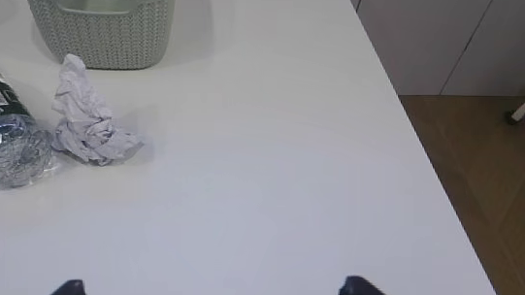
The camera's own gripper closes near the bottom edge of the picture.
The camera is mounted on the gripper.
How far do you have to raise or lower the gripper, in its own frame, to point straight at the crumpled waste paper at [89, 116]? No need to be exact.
4 centimeters down.
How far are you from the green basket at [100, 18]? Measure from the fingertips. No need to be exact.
41 centimeters.
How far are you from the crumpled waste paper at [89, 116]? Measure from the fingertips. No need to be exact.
31 centimeters.
